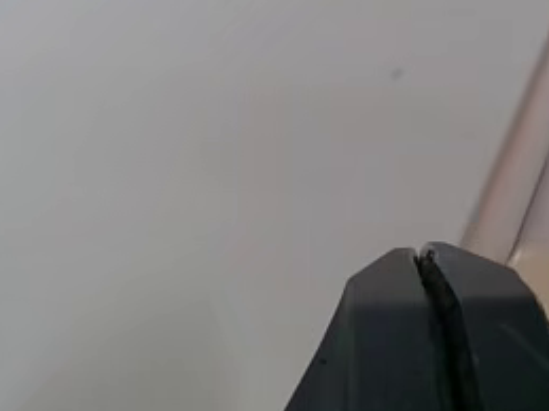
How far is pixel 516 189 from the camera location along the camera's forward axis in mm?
179

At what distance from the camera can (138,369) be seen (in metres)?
0.159

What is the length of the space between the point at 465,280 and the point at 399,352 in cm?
1.3

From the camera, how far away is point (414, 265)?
0.091 meters

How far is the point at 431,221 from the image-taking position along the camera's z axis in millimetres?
177

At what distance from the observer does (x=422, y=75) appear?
204 mm

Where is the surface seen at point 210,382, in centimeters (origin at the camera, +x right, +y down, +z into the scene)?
(-1.1, 3.3, 15.7)

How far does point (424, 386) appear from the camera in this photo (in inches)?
2.73

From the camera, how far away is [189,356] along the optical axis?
16.0cm

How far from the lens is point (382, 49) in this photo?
21.0 centimetres

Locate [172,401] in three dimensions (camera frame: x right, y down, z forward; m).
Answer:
(-0.018, 0.036, 0.155)

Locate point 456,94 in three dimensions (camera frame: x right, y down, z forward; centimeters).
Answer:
(4.4, -2.7, 20.0)

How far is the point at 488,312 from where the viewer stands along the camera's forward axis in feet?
0.251
